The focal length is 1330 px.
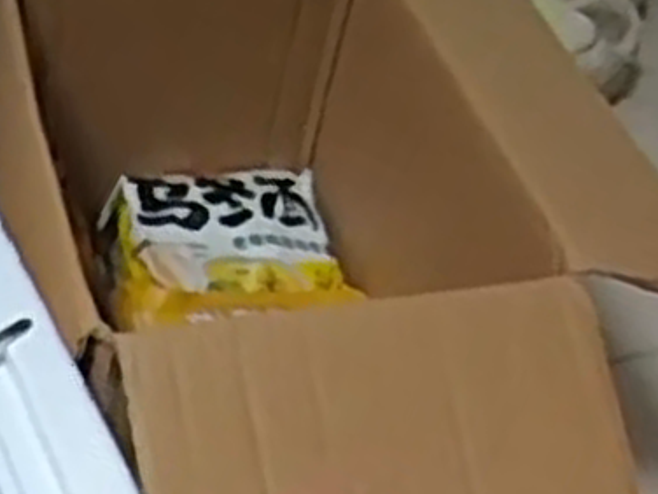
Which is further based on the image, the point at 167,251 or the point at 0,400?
the point at 167,251

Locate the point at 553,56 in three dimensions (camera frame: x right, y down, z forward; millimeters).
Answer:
(140, -120, 866)

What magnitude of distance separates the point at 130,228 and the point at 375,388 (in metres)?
0.35

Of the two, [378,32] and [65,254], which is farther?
[378,32]

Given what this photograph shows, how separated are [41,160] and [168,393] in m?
0.16

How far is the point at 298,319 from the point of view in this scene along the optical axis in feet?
1.96

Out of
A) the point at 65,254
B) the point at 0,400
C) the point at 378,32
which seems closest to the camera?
the point at 0,400

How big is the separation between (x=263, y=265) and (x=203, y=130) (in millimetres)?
108

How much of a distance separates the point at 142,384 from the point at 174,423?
0.02 m

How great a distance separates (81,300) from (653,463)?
57.9 centimetres

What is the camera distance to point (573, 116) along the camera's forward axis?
818mm

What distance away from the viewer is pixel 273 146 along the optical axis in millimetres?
960

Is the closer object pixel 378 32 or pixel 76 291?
pixel 76 291

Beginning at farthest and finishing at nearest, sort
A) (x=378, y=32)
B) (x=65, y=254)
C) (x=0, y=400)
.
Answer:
(x=378, y=32) → (x=65, y=254) → (x=0, y=400)

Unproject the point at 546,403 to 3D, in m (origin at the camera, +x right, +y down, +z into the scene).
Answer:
(0.099, 0.072, 0.637)

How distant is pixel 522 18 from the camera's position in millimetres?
871

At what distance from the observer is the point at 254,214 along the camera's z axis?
3.130 feet

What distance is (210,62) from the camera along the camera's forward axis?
2.930 ft

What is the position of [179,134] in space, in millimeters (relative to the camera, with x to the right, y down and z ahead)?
(-106, -80, 935)

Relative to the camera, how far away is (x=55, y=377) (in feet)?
1.90

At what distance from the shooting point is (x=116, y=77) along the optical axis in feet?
2.91

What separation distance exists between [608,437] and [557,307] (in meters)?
0.06

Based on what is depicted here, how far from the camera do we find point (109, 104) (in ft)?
2.96
